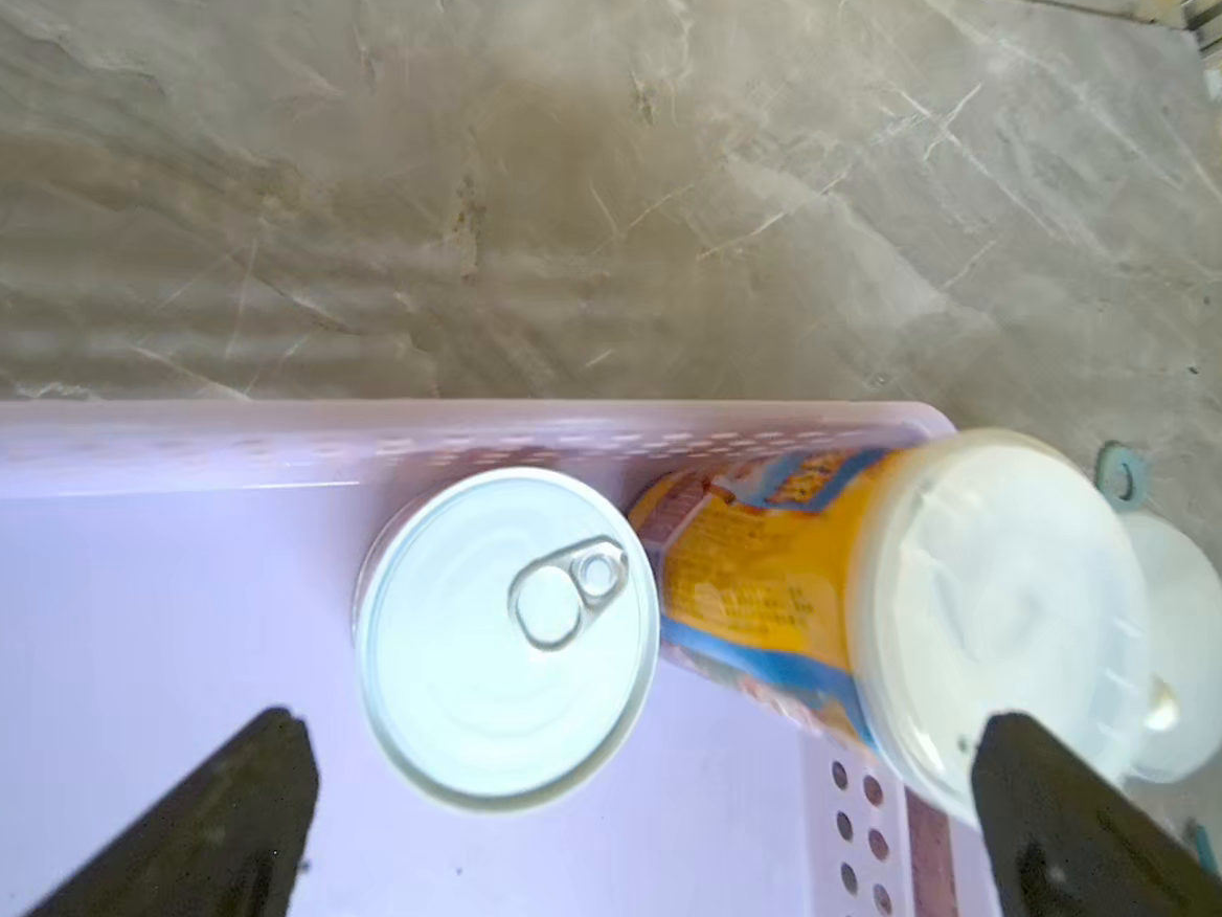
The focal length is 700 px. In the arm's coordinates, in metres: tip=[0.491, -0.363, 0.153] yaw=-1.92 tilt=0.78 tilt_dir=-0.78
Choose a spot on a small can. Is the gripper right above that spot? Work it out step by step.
Small can: pixel (505, 588)
Going straight down, the gripper lands at: (500, 650)
Error right in the picture ≈ 0.000 m
Error up in the picture ≈ 0.014 m
Picture right, in the arm's axes = (cos(yaw), sin(yaw)) = (cos(-1.92), sin(-1.92)) = (-0.342, -0.940)
Picture up, in the arm's axes = (-sin(yaw), cos(yaw)) = (0.940, -0.342)
Move = error right * picture right + error up * picture up = 0.000 * (-0.342, -0.940) + 0.014 * (0.940, -0.342) = (0.013, -0.005) m
Target = tip + move = (0.491, -0.363) + (0.013, -0.005) = (0.504, -0.368) m
Length of the move = sqrt(0.013^2 + (-0.005)^2) = 0.014 m
Lined up (within 0.02 m)? 0.014 < 0.02, so yes
